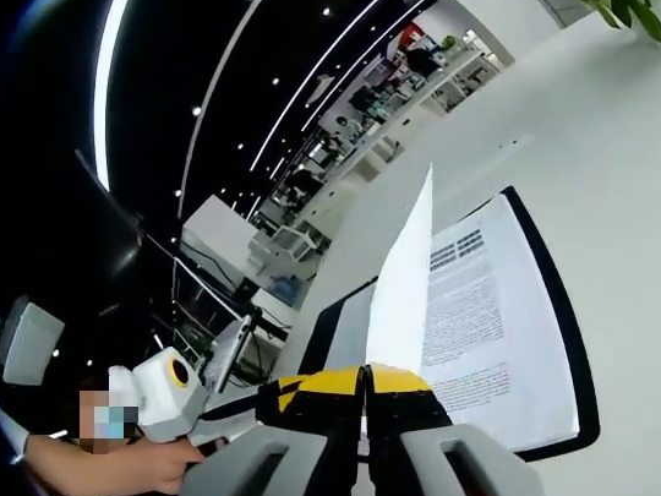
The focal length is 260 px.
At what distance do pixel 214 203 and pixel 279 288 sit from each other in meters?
2.24

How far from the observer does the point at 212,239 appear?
173.77 inches

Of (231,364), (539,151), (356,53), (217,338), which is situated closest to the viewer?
(539,151)

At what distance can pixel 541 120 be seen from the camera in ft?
0.95

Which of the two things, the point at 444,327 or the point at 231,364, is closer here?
the point at 444,327

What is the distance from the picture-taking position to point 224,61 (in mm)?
2137

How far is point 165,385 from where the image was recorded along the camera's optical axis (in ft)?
0.50

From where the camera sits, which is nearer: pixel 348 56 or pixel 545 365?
pixel 545 365

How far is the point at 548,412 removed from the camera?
93 mm

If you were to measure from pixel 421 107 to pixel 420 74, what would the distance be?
8.207 feet

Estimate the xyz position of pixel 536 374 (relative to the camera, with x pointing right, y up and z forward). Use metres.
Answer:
(0.140, -0.088, 0.120)

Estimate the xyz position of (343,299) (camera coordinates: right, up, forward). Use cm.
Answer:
(2.7, -10.9, 54.2)

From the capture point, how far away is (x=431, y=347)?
9.25 inches

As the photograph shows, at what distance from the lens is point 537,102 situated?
12.80 inches

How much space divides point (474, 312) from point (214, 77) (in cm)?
323.3

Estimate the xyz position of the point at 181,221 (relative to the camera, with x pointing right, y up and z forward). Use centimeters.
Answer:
(-287.7, 52.3, 437.0)

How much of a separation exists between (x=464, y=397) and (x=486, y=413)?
1.10 inches

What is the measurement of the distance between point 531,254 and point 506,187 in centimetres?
14.4

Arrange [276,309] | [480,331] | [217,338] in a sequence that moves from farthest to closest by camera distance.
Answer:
[276,309] → [217,338] → [480,331]

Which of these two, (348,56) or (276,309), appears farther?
(348,56)

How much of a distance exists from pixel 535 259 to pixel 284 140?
610.9 centimetres

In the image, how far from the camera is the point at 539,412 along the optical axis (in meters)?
0.10

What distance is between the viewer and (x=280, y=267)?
403.5cm
